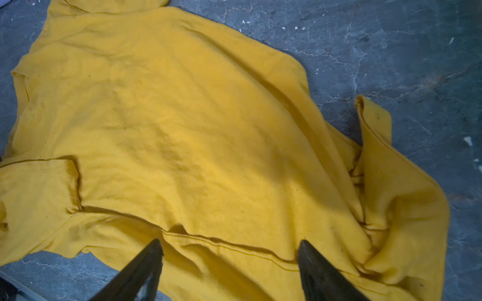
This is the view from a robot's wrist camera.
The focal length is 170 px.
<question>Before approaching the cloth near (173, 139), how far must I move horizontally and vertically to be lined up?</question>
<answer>Shift 7.8cm left and 0.4cm up.</answer>
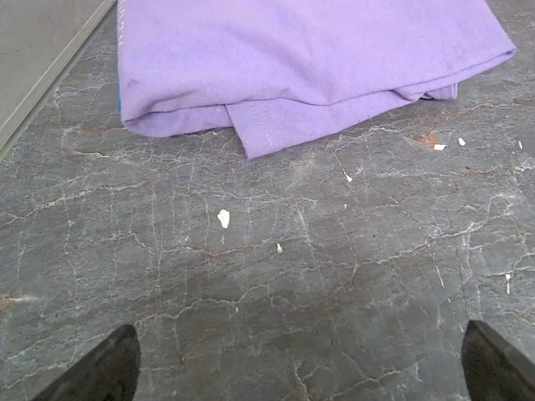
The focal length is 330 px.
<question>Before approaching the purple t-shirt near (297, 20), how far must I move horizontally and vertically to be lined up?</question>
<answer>Shift 0.2cm left and 7.2cm up.</answer>
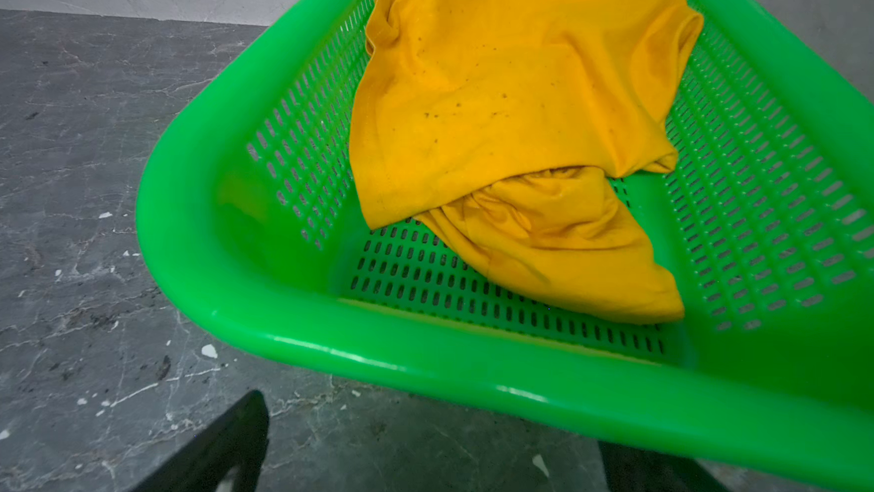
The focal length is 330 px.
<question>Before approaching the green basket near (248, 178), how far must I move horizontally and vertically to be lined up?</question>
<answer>Shift 6.9cm left and 4.6cm up.</answer>
